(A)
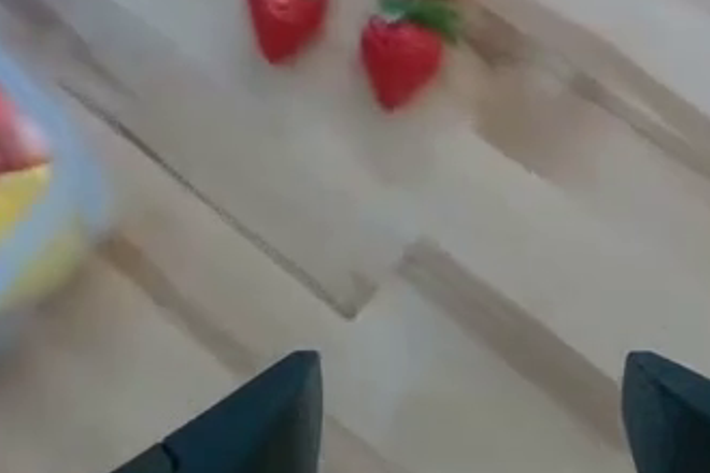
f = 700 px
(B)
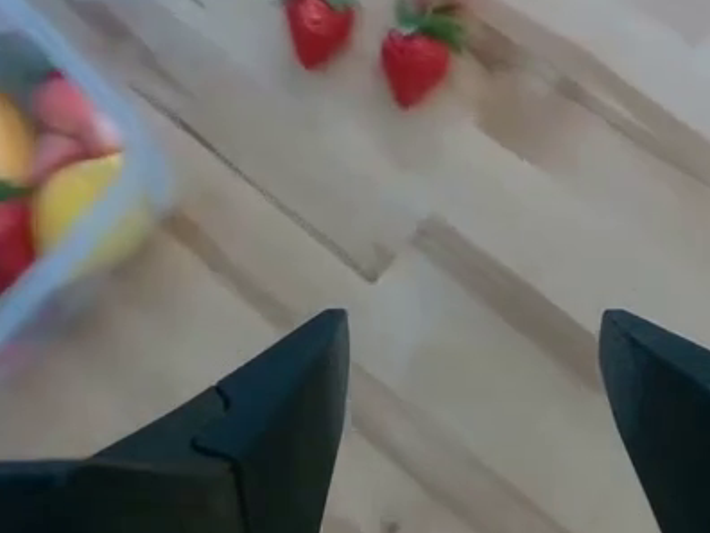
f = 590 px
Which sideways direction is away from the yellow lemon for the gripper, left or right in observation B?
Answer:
Right.
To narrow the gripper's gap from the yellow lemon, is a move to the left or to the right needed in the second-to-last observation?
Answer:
Left.
